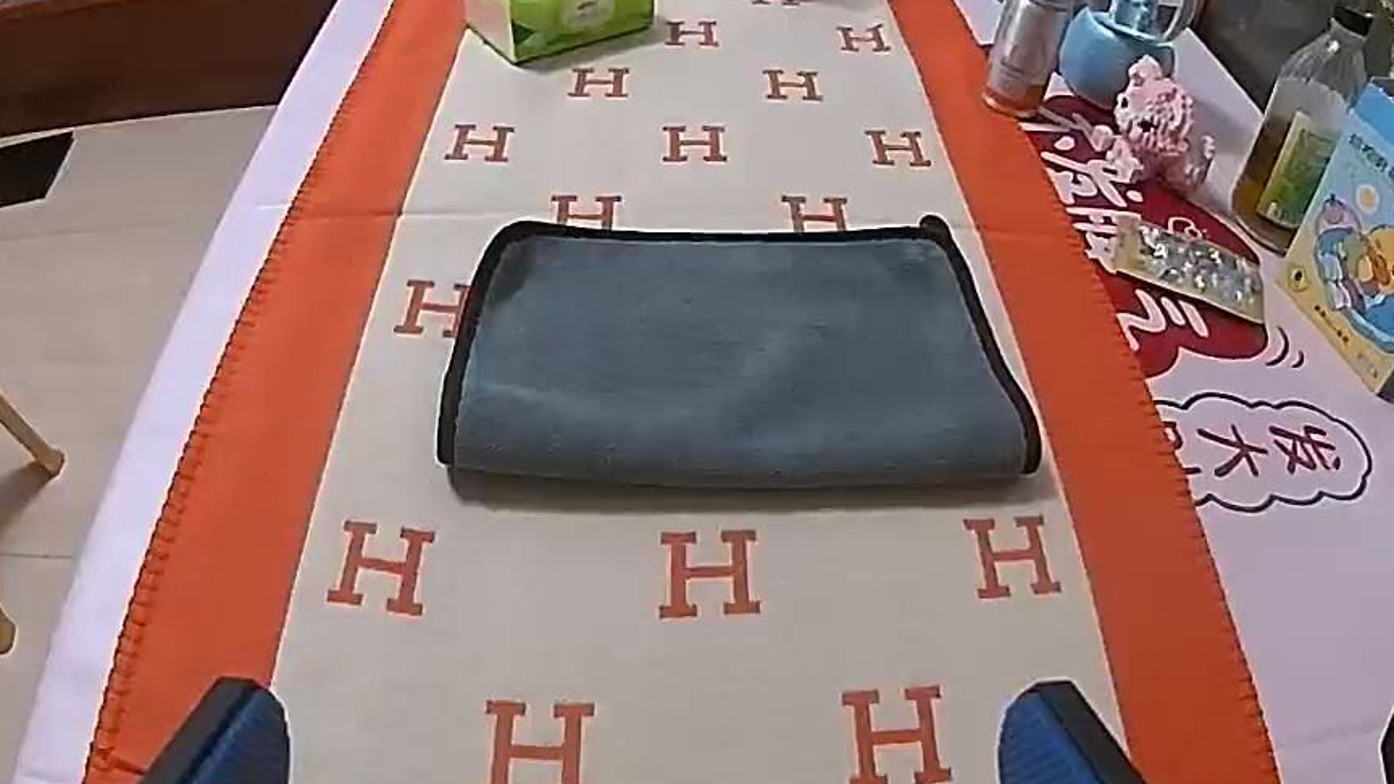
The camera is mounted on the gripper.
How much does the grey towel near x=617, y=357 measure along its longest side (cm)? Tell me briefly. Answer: The longest visible dimension of the grey towel near x=617, y=357 is 29.5cm.
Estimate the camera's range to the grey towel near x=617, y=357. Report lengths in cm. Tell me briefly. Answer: The z-distance from the camera to the grey towel near x=617, y=357 is 51.4cm.
